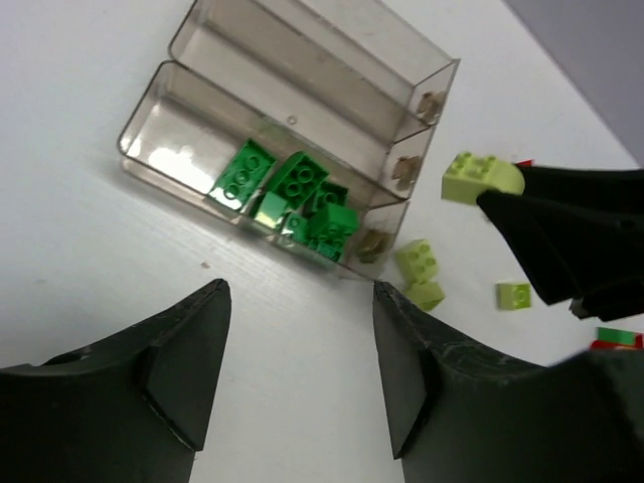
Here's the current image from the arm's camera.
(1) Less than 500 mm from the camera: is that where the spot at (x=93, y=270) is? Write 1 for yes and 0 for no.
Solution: 1
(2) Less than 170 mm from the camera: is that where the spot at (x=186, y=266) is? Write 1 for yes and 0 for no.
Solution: 0
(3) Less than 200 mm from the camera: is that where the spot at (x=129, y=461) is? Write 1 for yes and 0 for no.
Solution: 1
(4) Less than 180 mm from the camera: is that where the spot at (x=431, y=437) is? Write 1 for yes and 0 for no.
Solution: 1
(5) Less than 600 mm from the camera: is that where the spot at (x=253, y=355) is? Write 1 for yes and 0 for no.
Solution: 1
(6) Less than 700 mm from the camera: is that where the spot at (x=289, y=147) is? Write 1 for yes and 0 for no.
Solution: 1
